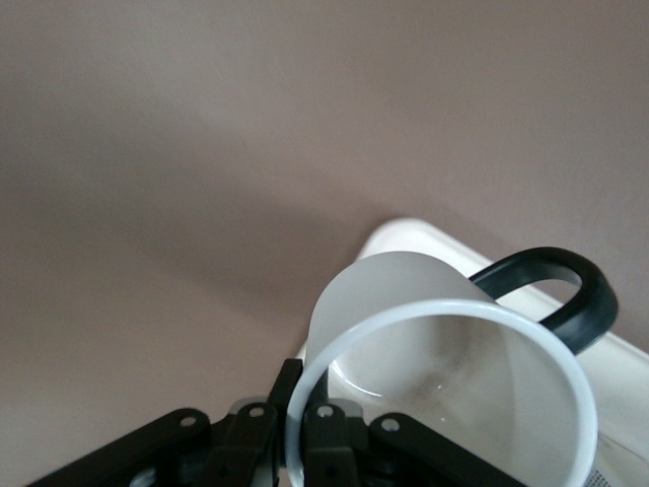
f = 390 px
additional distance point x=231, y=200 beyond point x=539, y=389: 18cm
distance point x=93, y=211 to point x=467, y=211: 31cm
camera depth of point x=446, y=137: 30cm
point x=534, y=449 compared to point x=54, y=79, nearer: Point x=534, y=449
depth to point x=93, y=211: 33cm
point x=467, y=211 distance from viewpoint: 31cm
